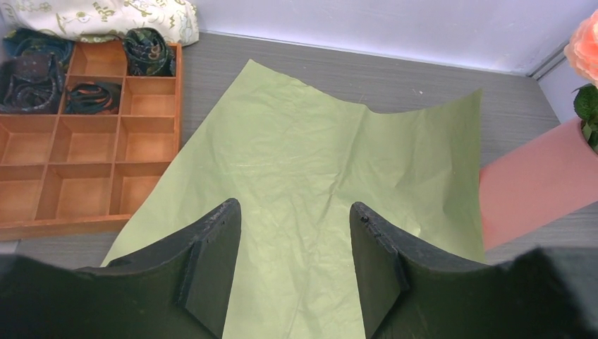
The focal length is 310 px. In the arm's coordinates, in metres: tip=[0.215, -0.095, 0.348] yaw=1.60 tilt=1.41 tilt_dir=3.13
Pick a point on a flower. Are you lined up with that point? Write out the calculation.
Flower: pixel (582, 47)
Spot straight below the gripper: (244, 300)
Offset right in the picture ≈ 0.220 m
Offset up in the picture ≈ 0.141 m
Picture right, in the arm's axes = (cos(yaw), sin(yaw)) = (cos(1.60), sin(1.60)) = (-0.029, 1.000)
Picture up, in the arm's axes = (-sin(yaw), cos(yaw)) = (-1.000, -0.029)
Move = offset right × picture right + offset up × picture up = 0.220 × (-0.029, 1.000) + 0.141 × (-1.000, -0.029) = (-0.147, 0.216) m
Goal = tip + move = (0.215, -0.095) + (-0.147, 0.216) = (0.068, 0.121) m
Length of the move = √((-0.147)² + 0.216²) = 0.261 m
Lined up (within 0.02 m)? 0.261 ≥ 0.02, so no
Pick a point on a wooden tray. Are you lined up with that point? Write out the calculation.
Wooden tray: pixel (84, 162)
Spot straight below the gripper: (244, 300)
Offset right in the picture ≈ -0.249 m
Offset up in the picture ≈ 0.172 m
Picture right, in the arm's axes = (cos(yaw), sin(yaw)) = (cos(1.60), sin(1.60)) = (-0.029, 1.000)
Picture up, in the arm's axes = (-sin(yaw), cos(yaw)) = (-1.000, -0.029)
Move = offset right × picture right + offset up × picture up = -0.249 × (-0.029, 1.000) + 0.172 × (-1.000, -0.029) = (-0.165, -0.254) m
Goal = tip + move = (0.215, -0.095) + (-0.165, -0.254) = (0.050, -0.349) m
Length of the move = √((-0.165)² + (-0.254)²) = 0.303 m
Lined up (within 0.02 m)? 0.303 ≥ 0.02, so no
